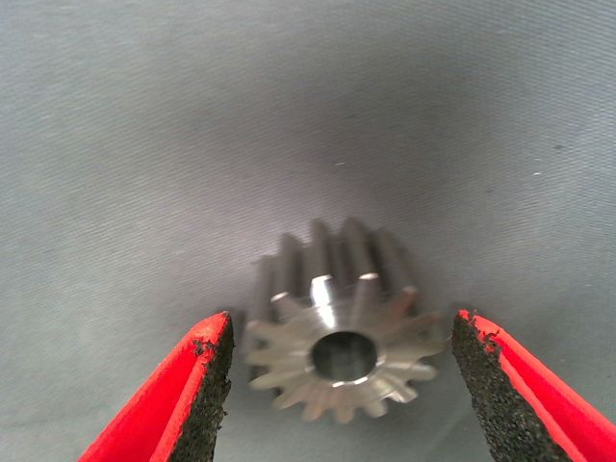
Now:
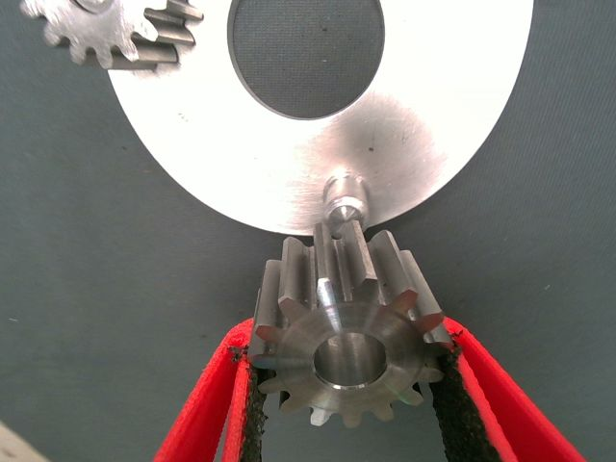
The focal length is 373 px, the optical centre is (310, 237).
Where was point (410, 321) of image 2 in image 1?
on the gripper
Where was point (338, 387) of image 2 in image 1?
moved
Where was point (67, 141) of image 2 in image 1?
out of view
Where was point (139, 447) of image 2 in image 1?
out of view
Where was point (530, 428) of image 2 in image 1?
on the gripper
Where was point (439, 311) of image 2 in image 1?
on the gripper
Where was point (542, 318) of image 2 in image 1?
out of view
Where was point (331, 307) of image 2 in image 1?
moved
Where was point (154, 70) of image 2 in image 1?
out of view
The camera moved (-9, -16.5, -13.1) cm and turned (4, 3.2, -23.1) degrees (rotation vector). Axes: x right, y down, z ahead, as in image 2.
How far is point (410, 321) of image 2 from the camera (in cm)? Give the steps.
Match in image 1: it moves with the camera, so can't triangulate
Estimated depth ≈ 7.3 cm
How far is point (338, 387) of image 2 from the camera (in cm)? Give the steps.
Match in image 1: it moved, so can't triangulate
Estimated depth ≈ 8.0 cm
